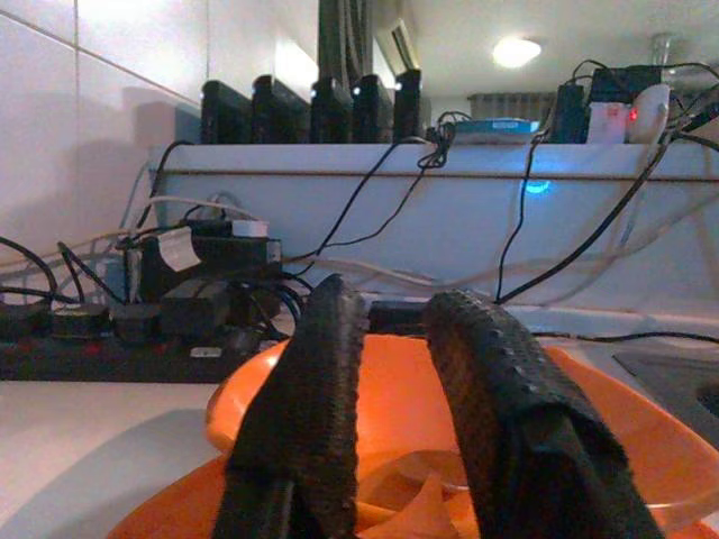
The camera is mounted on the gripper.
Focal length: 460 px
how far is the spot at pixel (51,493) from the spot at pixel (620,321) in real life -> about 56.8 cm
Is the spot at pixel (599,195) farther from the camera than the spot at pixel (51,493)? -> yes
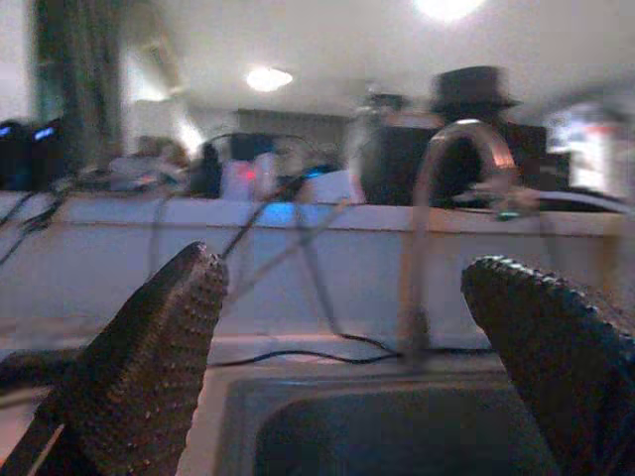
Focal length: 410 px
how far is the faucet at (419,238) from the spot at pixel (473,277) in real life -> about 47.2 cm
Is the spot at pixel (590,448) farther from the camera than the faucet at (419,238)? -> no
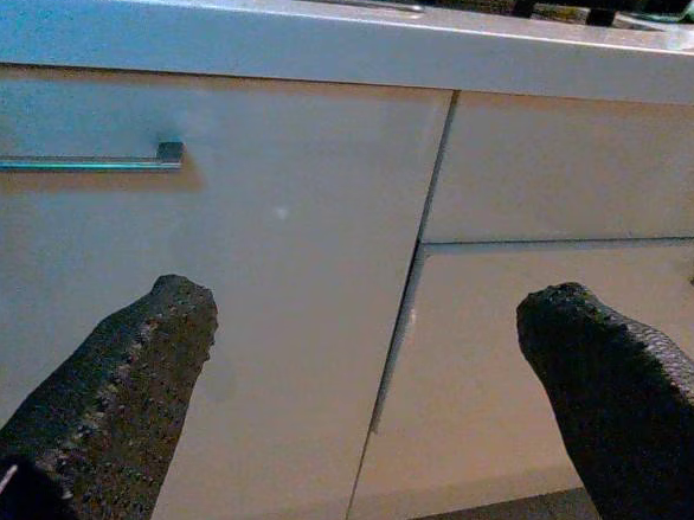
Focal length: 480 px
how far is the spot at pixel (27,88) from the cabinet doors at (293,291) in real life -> about 23.1 cm
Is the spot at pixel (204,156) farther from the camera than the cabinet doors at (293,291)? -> no
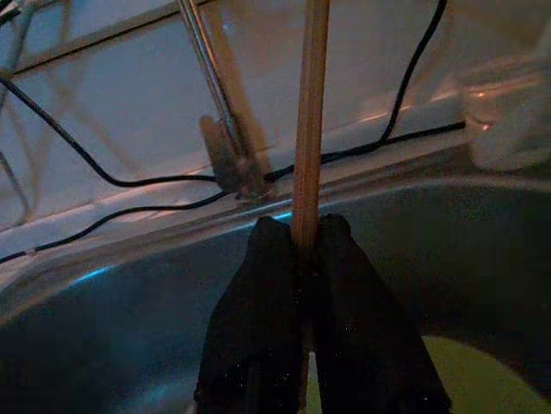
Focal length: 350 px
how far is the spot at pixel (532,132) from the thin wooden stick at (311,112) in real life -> about 23.7 cm
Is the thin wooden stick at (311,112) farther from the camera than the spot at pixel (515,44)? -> no
